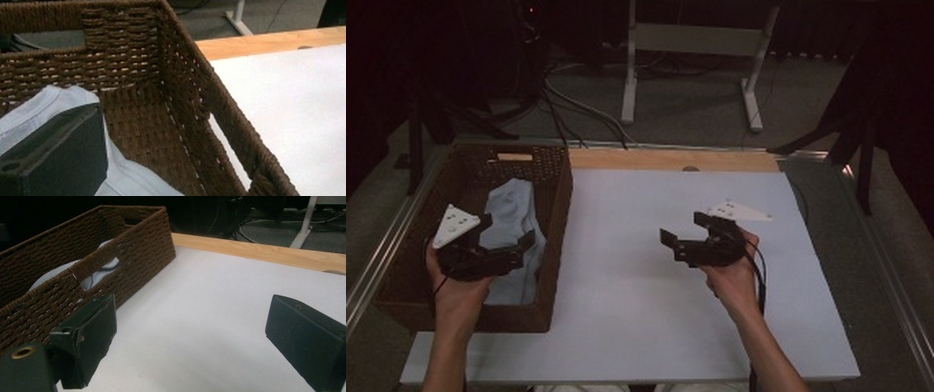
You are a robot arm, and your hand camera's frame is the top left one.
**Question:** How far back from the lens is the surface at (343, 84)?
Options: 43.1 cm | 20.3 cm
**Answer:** 43.1 cm

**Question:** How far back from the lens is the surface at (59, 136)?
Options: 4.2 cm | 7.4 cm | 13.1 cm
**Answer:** 7.4 cm

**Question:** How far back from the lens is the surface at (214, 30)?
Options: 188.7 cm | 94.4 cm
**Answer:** 188.7 cm

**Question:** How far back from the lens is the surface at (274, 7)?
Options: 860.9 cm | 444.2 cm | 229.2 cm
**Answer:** 229.2 cm

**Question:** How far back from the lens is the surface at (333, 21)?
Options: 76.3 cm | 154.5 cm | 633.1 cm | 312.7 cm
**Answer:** 154.5 cm

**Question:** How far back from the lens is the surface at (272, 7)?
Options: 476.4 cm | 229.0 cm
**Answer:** 229.0 cm

